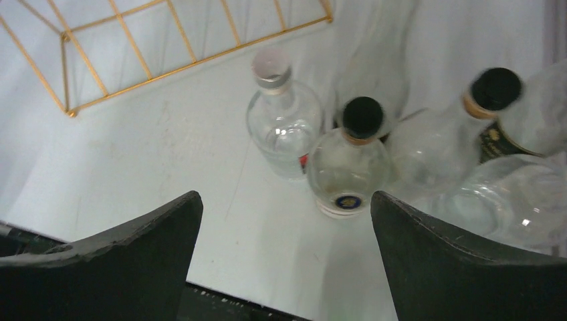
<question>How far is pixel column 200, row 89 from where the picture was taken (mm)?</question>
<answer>515mm</answer>
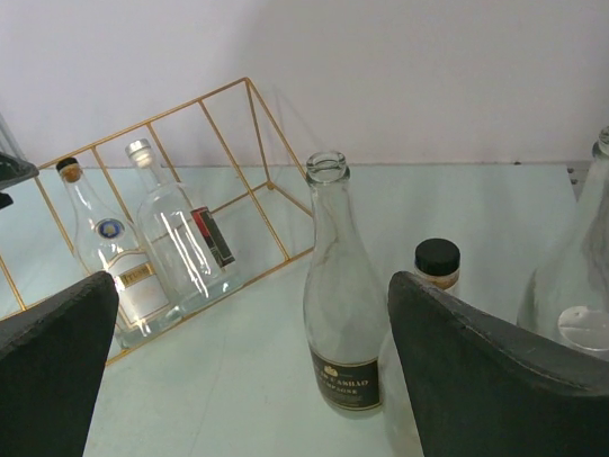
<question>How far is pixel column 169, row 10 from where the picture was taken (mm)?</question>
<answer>785mm</answer>
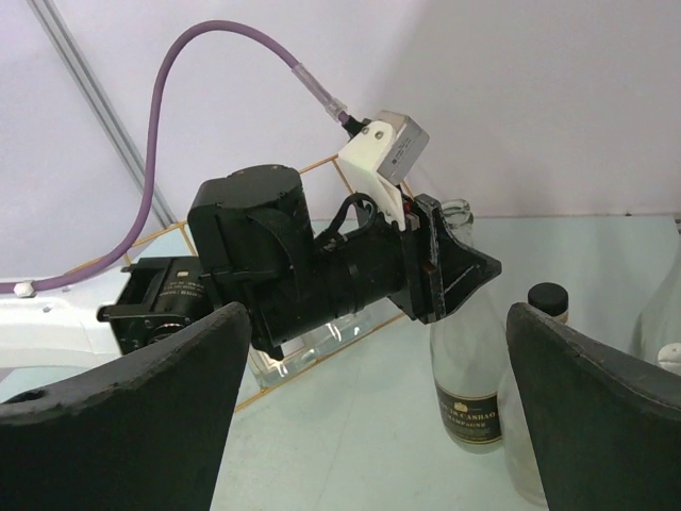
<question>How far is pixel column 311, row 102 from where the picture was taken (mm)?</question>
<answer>874mm</answer>
